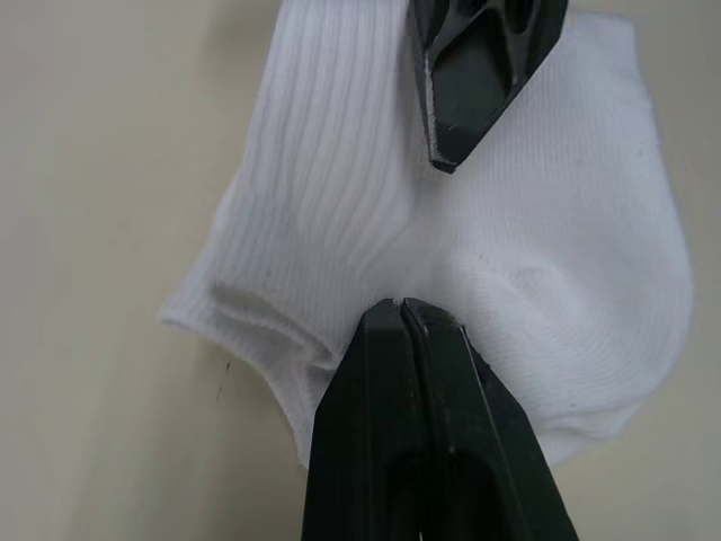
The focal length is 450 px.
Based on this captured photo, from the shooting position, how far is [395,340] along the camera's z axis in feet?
0.23

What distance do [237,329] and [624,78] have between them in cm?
11.8

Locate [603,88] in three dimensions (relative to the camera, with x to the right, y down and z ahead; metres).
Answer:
(0.062, -0.046, 0.113)

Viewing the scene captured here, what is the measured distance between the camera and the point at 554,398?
81 millimetres

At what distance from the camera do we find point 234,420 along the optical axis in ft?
0.33

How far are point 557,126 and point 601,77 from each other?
25mm

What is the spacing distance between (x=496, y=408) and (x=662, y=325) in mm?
50

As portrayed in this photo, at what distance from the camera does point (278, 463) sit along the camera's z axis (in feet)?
0.32

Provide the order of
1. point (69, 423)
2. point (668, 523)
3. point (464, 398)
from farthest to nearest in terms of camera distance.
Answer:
point (69, 423) → point (668, 523) → point (464, 398)

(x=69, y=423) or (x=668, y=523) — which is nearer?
(x=668, y=523)

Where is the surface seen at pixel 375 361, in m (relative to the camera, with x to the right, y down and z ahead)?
(0.002, 0.014, 0.068)

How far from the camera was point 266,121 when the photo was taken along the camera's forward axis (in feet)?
0.26

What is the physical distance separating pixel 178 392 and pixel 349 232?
2.35 inches

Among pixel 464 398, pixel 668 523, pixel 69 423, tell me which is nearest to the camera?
pixel 464 398

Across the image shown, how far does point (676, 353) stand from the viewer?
0.09 meters

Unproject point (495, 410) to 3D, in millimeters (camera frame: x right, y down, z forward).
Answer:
(19, 20, 62)

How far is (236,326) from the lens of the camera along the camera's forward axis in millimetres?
87

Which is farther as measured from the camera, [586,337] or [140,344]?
[140,344]

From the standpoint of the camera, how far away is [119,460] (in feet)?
0.34

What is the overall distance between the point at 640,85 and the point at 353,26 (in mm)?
85

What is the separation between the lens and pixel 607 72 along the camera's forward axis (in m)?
0.12

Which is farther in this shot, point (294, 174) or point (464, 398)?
point (294, 174)

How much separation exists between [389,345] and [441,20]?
0.06 m
